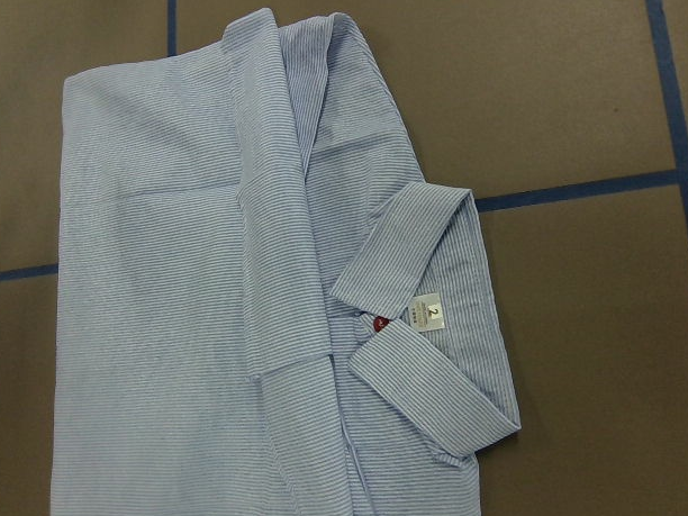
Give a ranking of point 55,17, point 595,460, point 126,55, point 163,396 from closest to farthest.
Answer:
point 595,460 → point 163,396 → point 126,55 → point 55,17

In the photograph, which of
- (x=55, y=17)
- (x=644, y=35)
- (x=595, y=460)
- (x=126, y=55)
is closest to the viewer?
(x=595, y=460)

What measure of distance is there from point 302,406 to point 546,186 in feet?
0.765

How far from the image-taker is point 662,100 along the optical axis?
0.342 m

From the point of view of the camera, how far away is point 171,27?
501mm

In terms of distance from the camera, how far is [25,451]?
474mm

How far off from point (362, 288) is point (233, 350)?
11.8cm

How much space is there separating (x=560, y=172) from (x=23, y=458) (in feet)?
1.696

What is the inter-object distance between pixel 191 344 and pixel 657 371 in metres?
0.335

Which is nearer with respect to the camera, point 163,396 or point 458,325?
point 458,325

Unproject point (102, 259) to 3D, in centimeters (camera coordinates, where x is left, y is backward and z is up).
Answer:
(22.0, -47.4, -0.1)

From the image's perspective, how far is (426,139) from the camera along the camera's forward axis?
15.45 inches

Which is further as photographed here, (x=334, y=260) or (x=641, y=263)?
(x=334, y=260)

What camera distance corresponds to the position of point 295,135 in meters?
0.426

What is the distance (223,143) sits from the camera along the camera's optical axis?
45.3 centimetres

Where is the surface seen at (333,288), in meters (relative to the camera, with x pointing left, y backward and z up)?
(0.008, -0.393, -0.023)

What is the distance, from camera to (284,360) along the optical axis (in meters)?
0.394

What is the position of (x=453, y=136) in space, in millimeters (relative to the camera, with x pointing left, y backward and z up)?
(-81, -386, 90)

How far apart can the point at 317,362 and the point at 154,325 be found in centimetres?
15.3

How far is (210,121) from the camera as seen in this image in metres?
0.460

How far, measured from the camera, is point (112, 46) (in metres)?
0.522

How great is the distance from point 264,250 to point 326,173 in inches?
3.10

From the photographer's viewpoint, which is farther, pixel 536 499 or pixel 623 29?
pixel 623 29
